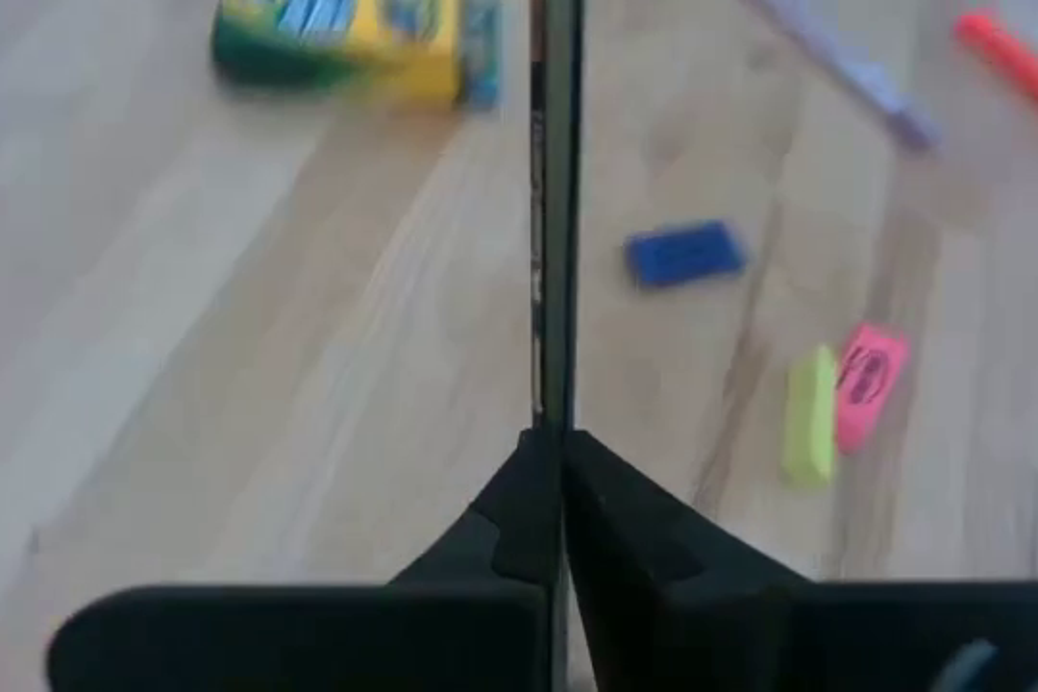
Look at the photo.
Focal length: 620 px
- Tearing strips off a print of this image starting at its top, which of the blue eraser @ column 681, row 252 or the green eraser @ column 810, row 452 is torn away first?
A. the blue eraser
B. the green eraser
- A.
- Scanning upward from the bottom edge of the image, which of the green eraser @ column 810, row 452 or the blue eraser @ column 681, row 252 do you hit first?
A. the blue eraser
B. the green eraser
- B.
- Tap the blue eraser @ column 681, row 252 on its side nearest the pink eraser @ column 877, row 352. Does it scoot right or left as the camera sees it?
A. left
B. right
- A.
